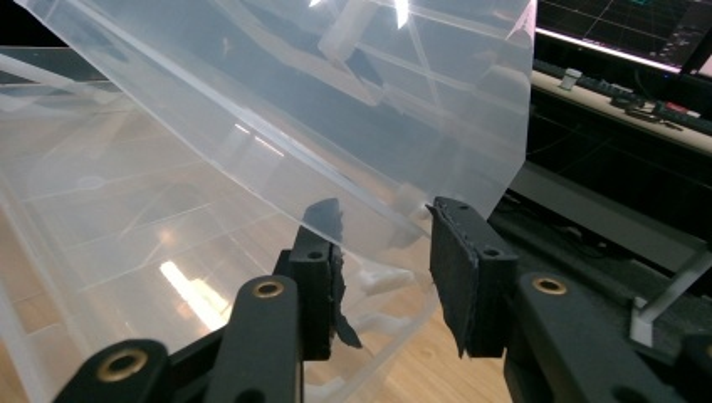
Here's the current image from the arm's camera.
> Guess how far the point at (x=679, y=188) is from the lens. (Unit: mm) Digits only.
1529
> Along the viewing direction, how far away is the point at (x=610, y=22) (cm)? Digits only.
125.4
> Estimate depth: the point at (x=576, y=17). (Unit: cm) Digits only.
130.3
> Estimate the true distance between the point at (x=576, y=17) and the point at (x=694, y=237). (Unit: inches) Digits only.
35.0
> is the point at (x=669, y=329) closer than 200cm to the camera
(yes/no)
yes
